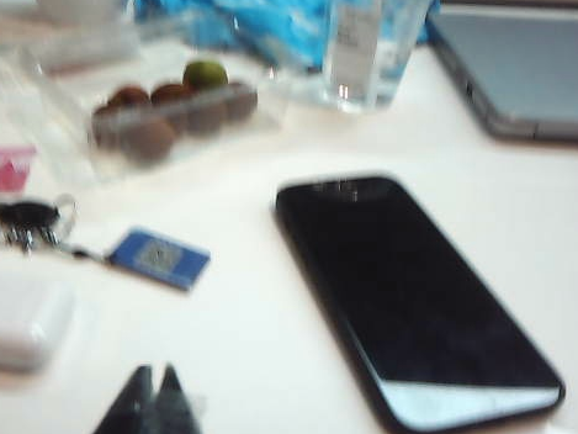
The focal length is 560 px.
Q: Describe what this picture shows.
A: A slightly blurry view of a white table with a black phone, keys with a blue tag, a clear package of round brown and green items, a clear cup and part of a grey laptop-like device.
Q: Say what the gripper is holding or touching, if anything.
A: nothing visible
Q: How long is the black phone @ (408, 298) in reality, in centimeters?
A: 16.1 centimeters
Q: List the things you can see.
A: phone, keys, blue tag, white case, package of round items, clear cup, blue plastic, grey laptop-like device, dark gripper tips
